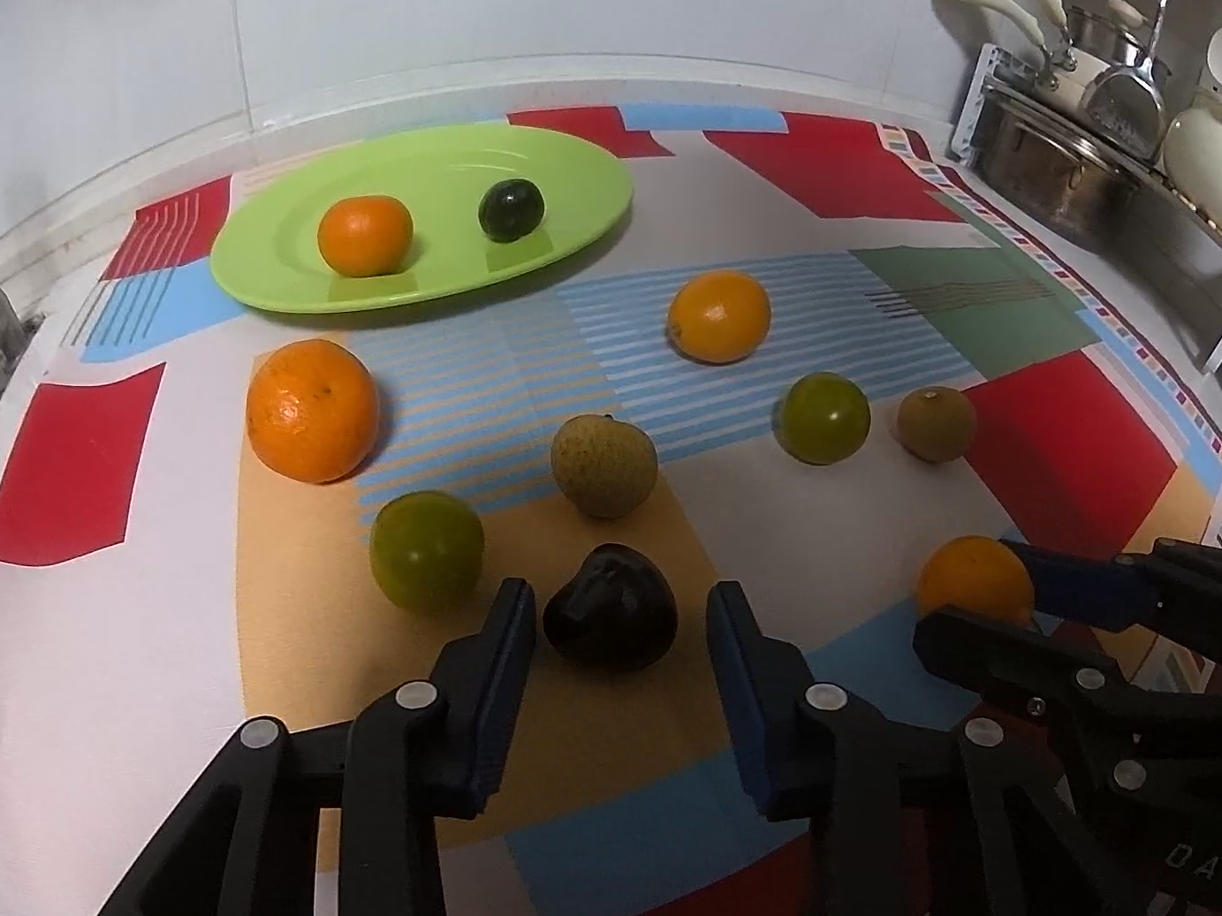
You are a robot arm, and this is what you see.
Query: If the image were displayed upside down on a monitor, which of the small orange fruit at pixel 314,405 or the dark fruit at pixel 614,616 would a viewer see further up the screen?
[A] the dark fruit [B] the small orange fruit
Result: A
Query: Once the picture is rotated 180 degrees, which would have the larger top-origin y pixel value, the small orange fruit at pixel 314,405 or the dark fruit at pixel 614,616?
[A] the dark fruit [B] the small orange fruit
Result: B
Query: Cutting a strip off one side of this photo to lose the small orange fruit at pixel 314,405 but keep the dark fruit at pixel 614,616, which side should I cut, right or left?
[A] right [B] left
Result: B
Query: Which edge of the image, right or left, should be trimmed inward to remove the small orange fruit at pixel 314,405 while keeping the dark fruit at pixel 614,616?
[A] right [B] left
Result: B
